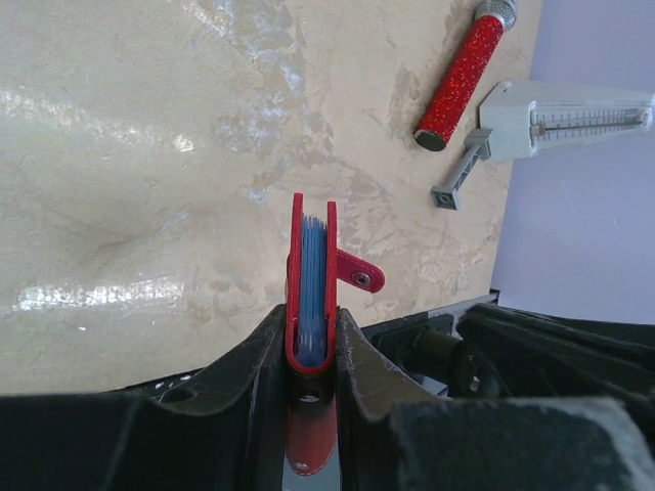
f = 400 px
Question: depth from camera for the point at (x=201, y=60)
Give it in centimetres.
Answer: around 26.8 centimetres

Question: Give the depth of the point at (x=218, y=82) relative to the camera. Give it in centimetres.
Answer: around 28.1 centimetres

Question: What is the depth value of the point at (x=102, y=288), in centimetres?
Answer: around 25.0 centimetres

Question: What distance separates the point at (x=245, y=205) from the camera, in centimetres?
Answer: around 31.7 centimetres

